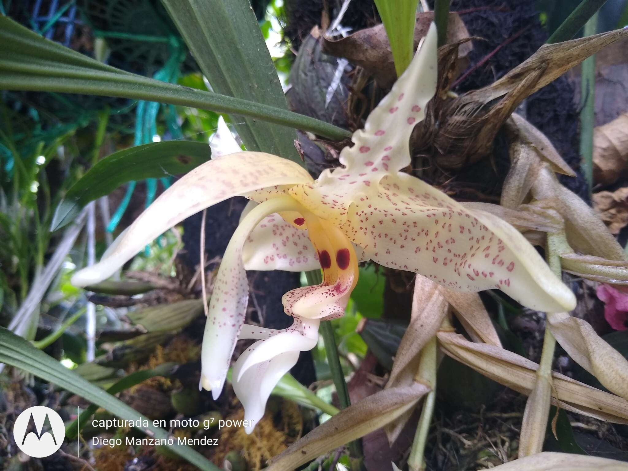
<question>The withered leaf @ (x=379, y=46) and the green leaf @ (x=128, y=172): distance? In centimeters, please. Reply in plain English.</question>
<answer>The actual distance between the withered leaf @ (x=379, y=46) and the green leaf @ (x=128, y=172) is close to 13.4 cm.</answer>
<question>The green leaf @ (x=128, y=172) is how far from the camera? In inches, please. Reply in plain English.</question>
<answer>The camera is separated from the green leaf @ (x=128, y=172) by 8.2 in.</answer>
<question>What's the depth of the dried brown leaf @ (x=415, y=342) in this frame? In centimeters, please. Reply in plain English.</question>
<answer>The dried brown leaf @ (x=415, y=342) lies at roughly 16.6 cm from the camera.</answer>
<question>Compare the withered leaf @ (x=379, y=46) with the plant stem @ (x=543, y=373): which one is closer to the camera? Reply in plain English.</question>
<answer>Depth-wise, of the withered leaf @ (x=379, y=46) and the plant stem @ (x=543, y=373), the nearer is the plant stem.</answer>
